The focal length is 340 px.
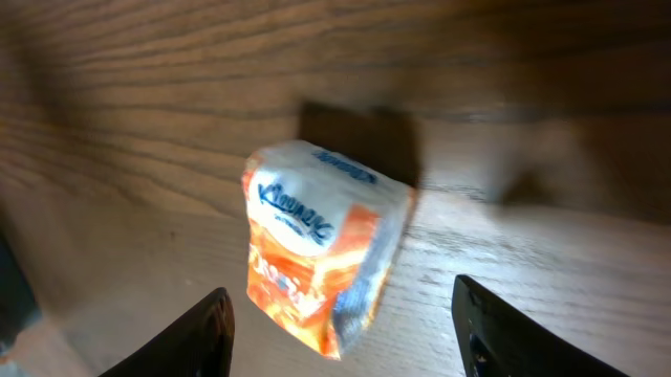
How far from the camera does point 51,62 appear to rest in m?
0.212

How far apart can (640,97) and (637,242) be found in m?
0.039

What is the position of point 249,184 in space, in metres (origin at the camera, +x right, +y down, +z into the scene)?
(-0.028, -0.001, 0.116)

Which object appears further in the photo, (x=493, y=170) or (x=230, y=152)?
(x=230, y=152)

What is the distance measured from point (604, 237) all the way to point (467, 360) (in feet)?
0.172

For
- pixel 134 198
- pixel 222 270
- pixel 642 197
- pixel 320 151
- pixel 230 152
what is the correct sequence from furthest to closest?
pixel 134 198 > pixel 222 270 > pixel 230 152 > pixel 320 151 > pixel 642 197

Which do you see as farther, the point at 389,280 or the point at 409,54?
the point at 389,280

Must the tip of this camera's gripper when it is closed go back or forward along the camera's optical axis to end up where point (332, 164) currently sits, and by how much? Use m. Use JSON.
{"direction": "forward", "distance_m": 0.018}

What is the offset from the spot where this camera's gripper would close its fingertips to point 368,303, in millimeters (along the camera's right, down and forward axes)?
(13, 7, 27)

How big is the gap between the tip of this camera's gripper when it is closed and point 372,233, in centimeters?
2.5

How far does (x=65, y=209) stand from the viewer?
285 mm

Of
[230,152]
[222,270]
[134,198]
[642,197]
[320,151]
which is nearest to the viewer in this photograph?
[642,197]

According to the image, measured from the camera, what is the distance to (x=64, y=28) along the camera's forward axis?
192mm

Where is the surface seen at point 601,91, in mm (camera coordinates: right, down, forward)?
(67, -24, 84)

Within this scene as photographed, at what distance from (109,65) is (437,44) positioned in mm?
174

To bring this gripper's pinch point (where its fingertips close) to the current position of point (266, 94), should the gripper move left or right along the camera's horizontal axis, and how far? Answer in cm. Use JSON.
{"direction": "left", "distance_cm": 2.6}

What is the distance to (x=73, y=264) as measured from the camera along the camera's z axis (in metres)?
0.321

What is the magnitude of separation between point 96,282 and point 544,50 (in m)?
0.369

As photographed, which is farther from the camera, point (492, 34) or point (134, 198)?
point (134, 198)

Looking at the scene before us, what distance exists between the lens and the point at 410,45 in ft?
0.337

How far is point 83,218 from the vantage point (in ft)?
0.890

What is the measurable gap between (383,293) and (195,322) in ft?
0.285

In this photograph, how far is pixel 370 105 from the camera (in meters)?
0.116

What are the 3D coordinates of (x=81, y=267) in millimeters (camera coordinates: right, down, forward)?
(-234, 75, 313)

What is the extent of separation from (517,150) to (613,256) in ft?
0.130

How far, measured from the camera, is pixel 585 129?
0.290 ft

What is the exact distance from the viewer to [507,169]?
0.101m
